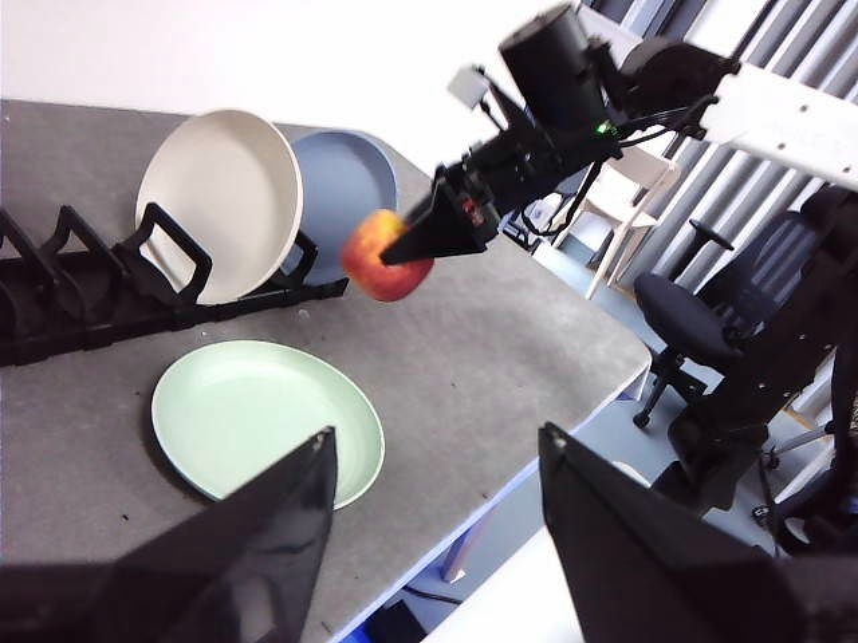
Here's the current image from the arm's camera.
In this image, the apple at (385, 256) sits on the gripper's left.
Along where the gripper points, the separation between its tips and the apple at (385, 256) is 35.9 cm.
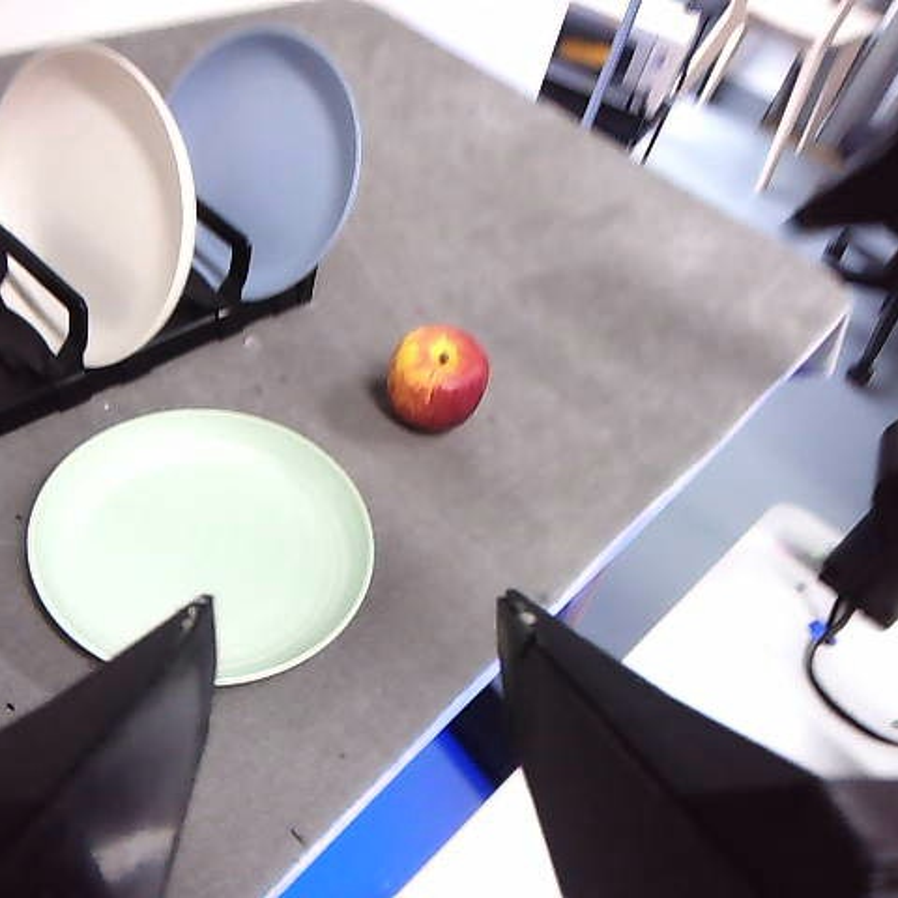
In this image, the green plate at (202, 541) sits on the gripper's left.
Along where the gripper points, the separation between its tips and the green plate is 35.4 cm.
